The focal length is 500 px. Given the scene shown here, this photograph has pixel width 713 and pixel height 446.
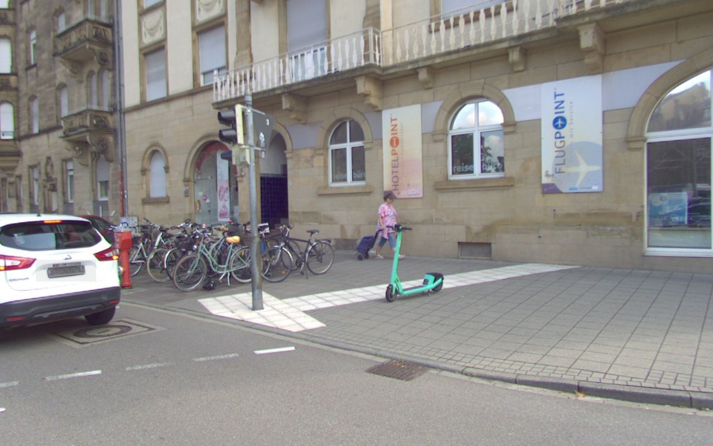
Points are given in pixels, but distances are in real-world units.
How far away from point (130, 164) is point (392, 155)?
12529 mm

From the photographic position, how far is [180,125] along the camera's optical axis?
58.9 ft

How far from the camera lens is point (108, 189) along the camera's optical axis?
2273cm

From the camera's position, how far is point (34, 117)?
2610 cm

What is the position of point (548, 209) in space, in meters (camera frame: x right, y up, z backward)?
(3.91, 0.26, -10.83)

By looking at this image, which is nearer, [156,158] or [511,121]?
[511,121]

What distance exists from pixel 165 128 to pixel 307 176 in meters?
7.40

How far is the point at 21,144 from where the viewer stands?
87.2 feet

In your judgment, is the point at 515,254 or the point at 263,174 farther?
the point at 263,174

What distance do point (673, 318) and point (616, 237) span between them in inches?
153

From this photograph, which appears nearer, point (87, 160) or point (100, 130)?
point (100, 130)

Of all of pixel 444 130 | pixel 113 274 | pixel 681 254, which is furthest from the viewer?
pixel 444 130

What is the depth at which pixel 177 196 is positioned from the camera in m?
18.2

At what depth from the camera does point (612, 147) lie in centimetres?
1013

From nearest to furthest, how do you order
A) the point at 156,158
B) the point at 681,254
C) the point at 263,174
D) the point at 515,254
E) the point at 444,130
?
the point at 681,254, the point at 515,254, the point at 444,130, the point at 263,174, the point at 156,158

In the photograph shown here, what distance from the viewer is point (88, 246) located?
216 inches

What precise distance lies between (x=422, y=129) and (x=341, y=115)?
8.16 ft

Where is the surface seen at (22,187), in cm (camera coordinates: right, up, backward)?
(-1938, 202, -2749)

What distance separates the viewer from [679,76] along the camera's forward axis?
955 centimetres

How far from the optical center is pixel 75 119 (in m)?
20.7

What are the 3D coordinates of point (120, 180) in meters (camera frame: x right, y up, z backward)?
(-9.96, 1.73, -20.40)

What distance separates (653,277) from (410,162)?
5568 mm

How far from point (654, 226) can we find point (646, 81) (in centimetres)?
262
